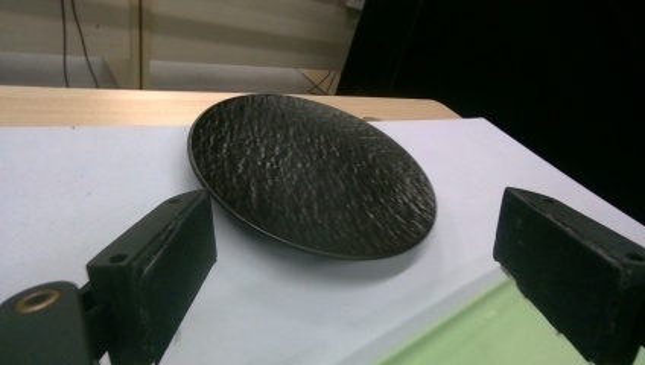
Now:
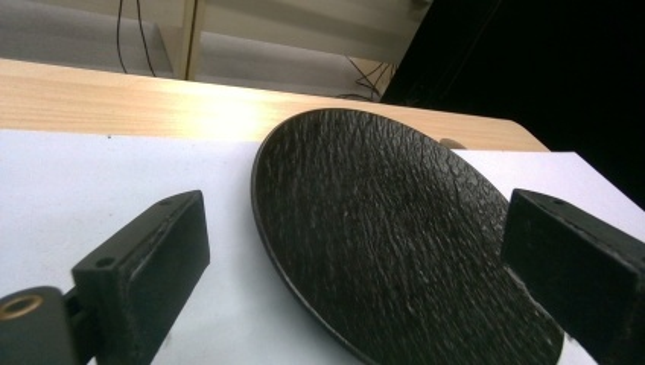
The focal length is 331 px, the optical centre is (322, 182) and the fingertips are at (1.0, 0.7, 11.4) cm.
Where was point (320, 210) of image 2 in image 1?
[246, 163]
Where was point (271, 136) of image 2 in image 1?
[202, 114]
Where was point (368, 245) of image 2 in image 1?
[285, 184]
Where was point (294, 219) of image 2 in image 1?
[223, 167]
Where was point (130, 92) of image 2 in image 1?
[85, 101]
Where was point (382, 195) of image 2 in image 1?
[299, 153]
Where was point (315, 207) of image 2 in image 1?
[242, 161]
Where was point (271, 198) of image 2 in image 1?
[204, 153]
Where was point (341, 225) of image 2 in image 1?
[264, 172]
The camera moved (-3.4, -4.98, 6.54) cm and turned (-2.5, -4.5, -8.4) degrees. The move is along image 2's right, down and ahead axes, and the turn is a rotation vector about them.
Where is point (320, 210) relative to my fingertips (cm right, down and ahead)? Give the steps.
Match in image 1: (246, 163)
Lens distortion: small
Corrected for the turn = (246, 163) rotated by (2.5, 4.5, 8.4) degrees = (277, 140)
Shift in y = 140 − 210 = -70 px
Pixels from centre = 140 − 182 = -42 px
Depth = (focal length × move down − pixels from centre × move ahead) ÷ shift = (331 × (-4.98) − (-42) × 6.54) ÷ (-70) = (-1648.38 − (-274.68)) ÷ (-70) = -1373.7 ÷ (-70) = 19.6 cm
Right of the camera = (x − centre x) × depth ÷ focal length = (320 − 322) × 19.6 ÷ 331 = -0.1 cm
Down from the camera = (y − centre y) × depth ÷ focal length = (210 − 182) × 19.6 ÷ 331 = 1.7 cm
Offset = (right, down, depth) − fingertips = (-0.1, 1.7, 19.6) − (1.0, 0.7, 11.4) = (-1.1, 1.0, 8.2) cm
Would closing now pinch that exact spot? no
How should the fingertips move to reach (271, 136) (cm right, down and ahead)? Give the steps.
Match in image 1: (202, 114)
Lens distortion: small
Corrected for the turn = (202, 114) rotated by (2.5, 4.5, 8.4) degrees = (241, 86)
Shift in y = 86 − 136 = -50 px
Pixels from centre = 86 − 182 = -96 px
Depth = (focal length × move down − pixels from centre × move ahead) ÷ shift = (331 × (-4.98) − (-96) × 6.54) ÷ (-50) = (-1648.38 − (-627.84)) ÷ (-50) = -1020.54 ÷ (-50) = 20.4 cm
Right of the camera = (x − centre x) × depth ÷ focal length = (271 − 322) × 20.4 ÷ 331 = -3.1 cm
Down from the camera = (y − centre y) × depth ÷ focal length = (136 − 182) × 20.4 ÷ 331 = -2.8 cm
Offset = (right, down, depth) − fingertips = (-3.1, -2.8, 20.4) − (1.0, 0.7, 11.4) = (-4.1, -3.5, 9.0) cm
Would closing now pinch that exact spot? no
